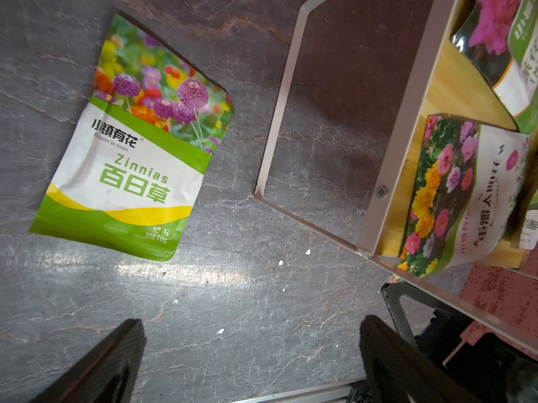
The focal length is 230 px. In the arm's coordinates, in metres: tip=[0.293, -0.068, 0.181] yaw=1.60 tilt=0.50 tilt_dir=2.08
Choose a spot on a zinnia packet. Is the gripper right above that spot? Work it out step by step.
Zinnia packet: at (156, 116)
Where the gripper would land: (182, 215)
Error right in the picture ~ -0.017 m
Error up in the picture ~ 0.091 m
Picture right, in the arm's axes = (cos(yaw), sin(yaw)) = (cos(1.60), sin(1.60)) = (-0.029, 1.000)
Picture up, in the arm's axes = (-sin(yaw), cos(yaw)) = (-1.000, -0.029)
Move = error right * picture right + error up * picture up = -0.017 * (-0.029, 1.000) + 0.091 * (-1.000, -0.029) = (-0.091, -0.020) m
New position = tip + move = (0.293, -0.068) + (-0.091, -0.020) = (0.202, -0.088) m
Length of the move = sqrt((-0.091)**2 + (-0.020)**2) = 0.093 m
Lined up (within 0.02 m)? 0.093 >= 0.02, so no
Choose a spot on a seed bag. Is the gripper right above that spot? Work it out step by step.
Seed bag: at (514, 35)
Where the gripper would land: (182, 215)
Error right in the picture ~ 0.172 m
Error up in the picture ~ 0.127 m
Picture right, in the arm's axes = (cos(yaw), sin(yaw)) = (cos(1.60), sin(1.60)) = (-0.029, 1.000)
Picture up, in the arm's axes = (-sin(yaw), cos(yaw)) = (-1.000, -0.029)
Move = error right * picture right + error up * picture up = 0.172 * (-0.029, 1.000) + 0.127 * (-1.000, -0.029) = (-0.132, 0.168) m
New position = tip + move = (0.293, -0.068) + (-0.132, 0.168) = (0.161, 0.100) m
Length of the move = sqrt((-0.132)**2 + 0.168**2) = 0.214 m
Lined up (within 0.02 m)? 0.214 >= 0.02, so no
